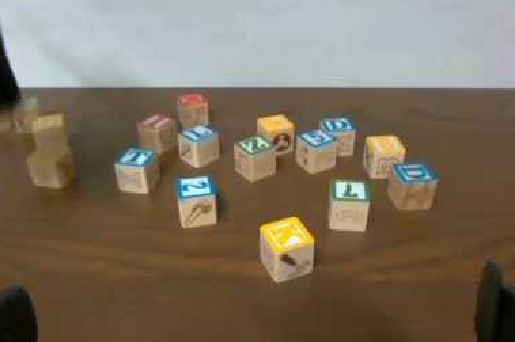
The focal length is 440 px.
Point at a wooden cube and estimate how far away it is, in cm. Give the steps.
Position in the image: (287, 244)
Edges: (279, 221), (295, 277)
Apparent size = sqrt((295 - 279)^2 + (277 - 221)^2) = 58 px
True size ≈ 4.1 cm
Depth = focal length * true size / apparent size = 440 * 4.1 / 58 = 31.1 cm
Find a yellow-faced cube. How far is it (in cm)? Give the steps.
Position in the image: (383, 147)
Edges: (383, 136), (383, 178)
Apparent size = 178 - 136 = 42 px
True size ≈ 4.0 cm
Depth = focal length * true size / apparent size = 440 * 4.0 / 42 = 41.9 cm
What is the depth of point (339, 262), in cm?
32.9
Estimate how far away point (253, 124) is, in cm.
51.9
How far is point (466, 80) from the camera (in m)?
0.60
